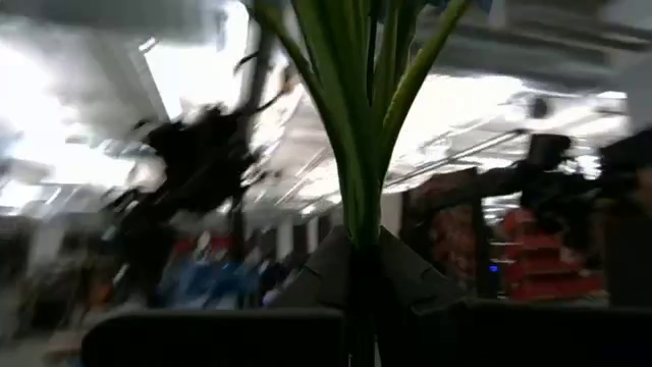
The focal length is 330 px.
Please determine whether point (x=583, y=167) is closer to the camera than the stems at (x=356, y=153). No
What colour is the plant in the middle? The plant is green.
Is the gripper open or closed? Closed around something
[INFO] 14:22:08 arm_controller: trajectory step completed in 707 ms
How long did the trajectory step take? The trajectory step took 707 ms.
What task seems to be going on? The gripper seems to be holding and moving a plant.
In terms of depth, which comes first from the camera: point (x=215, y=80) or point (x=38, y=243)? Point (x=215, y=80), I think.
